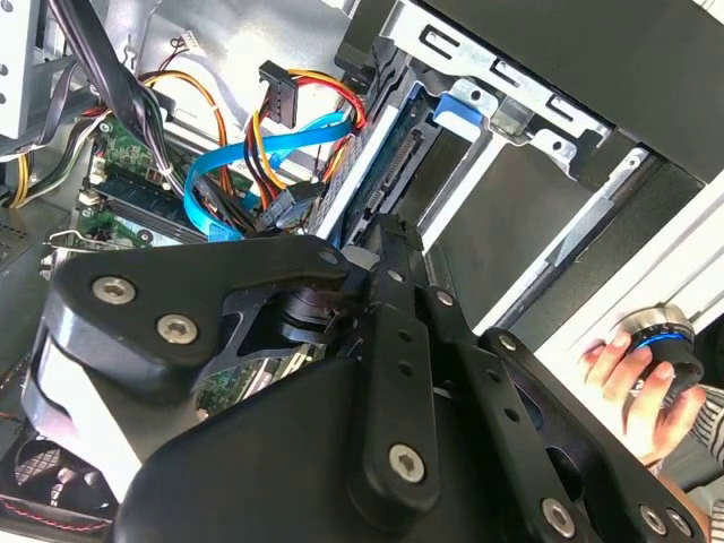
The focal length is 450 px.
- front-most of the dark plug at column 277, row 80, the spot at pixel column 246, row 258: the spot at pixel column 246, row 258
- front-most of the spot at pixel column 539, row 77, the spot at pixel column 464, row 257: the spot at pixel column 539, row 77
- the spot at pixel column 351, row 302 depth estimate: 0.112 meters
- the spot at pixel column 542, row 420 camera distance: 0.103 meters
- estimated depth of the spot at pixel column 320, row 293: 0.108 meters
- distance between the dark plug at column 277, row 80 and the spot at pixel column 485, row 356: 0.122 meters
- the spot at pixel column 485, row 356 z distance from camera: 0.099 meters
